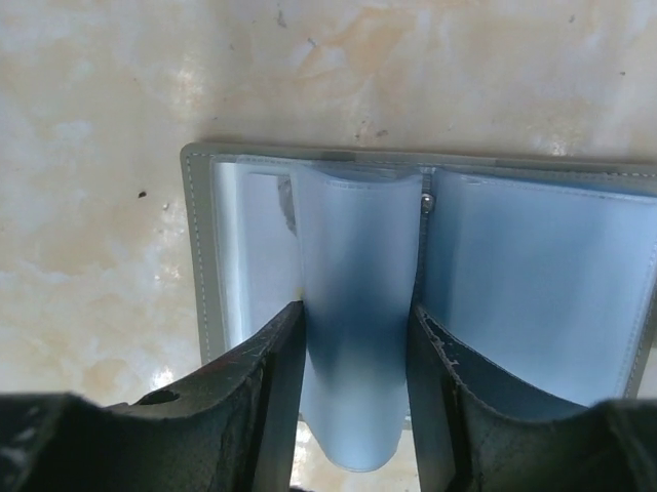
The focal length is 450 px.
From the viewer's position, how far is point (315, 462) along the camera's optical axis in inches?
7.25

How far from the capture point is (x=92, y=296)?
0.180m

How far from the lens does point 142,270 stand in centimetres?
17.2

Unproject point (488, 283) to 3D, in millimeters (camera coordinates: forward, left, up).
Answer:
(125, -46, -11)

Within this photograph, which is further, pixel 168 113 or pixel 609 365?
pixel 168 113

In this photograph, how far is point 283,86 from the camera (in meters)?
0.145

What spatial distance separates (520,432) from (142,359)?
0.173 m

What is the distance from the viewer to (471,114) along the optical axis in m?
0.137

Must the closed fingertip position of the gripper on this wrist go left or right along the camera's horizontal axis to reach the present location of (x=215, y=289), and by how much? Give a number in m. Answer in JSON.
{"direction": "left", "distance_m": 0.051}

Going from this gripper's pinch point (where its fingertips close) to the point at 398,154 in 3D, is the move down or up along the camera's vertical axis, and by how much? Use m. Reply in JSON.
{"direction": "up", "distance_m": 0.051}

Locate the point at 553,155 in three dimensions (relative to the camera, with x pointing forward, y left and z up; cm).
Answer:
(13.5, -7.2, 2.9)

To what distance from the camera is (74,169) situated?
16.6 centimetres

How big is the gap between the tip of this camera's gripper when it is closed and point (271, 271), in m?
0.033

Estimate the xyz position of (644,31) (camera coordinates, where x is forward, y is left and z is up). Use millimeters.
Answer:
(122, -93, 63)

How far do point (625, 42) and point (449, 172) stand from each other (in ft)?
0.218

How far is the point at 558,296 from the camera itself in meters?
0.120

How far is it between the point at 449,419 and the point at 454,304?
0.213 feet

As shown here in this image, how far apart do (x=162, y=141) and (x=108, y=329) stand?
79mm

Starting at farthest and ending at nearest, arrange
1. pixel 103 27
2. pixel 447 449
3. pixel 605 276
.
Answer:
pixel 103 27 → pixel 605 276 → pixel 447 449

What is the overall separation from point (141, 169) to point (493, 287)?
12.5 centimetres

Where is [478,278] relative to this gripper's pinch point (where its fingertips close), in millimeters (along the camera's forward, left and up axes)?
(-23, -35, 12)

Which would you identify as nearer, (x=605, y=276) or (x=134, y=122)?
(x=605, y=276)

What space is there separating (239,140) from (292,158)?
1.9 centimetres

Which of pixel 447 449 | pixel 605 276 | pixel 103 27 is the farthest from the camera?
pixel 103 27

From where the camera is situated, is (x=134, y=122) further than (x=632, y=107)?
Yes

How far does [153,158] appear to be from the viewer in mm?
159

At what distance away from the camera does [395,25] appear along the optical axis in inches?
5.26
